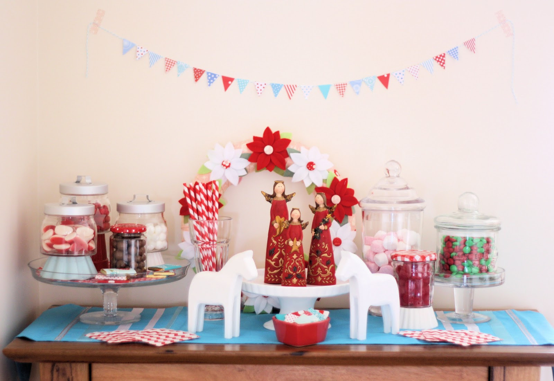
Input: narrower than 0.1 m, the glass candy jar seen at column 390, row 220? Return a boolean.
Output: False
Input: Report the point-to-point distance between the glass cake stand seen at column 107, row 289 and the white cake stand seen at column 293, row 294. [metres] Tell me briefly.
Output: They're about 0.4 m apart.
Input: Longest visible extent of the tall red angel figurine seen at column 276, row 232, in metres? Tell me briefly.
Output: I'd say 0.2 m.
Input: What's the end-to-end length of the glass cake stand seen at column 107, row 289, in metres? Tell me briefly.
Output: Roughly 0.3 m.
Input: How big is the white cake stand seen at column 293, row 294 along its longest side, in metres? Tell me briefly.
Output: 0.2 m.
